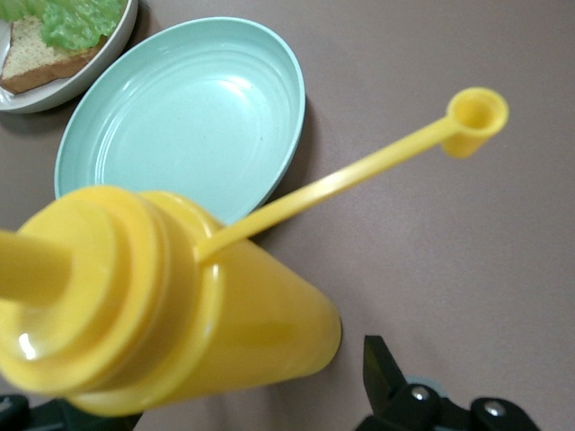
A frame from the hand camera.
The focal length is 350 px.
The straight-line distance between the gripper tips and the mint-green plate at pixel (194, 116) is 7.3 inches.
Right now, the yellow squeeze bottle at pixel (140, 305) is 4.6 inches from the gripper tips.
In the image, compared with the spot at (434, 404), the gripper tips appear higher.
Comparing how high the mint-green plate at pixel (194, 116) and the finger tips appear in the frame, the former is higher.
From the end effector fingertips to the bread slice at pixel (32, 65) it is 14.2 inches.
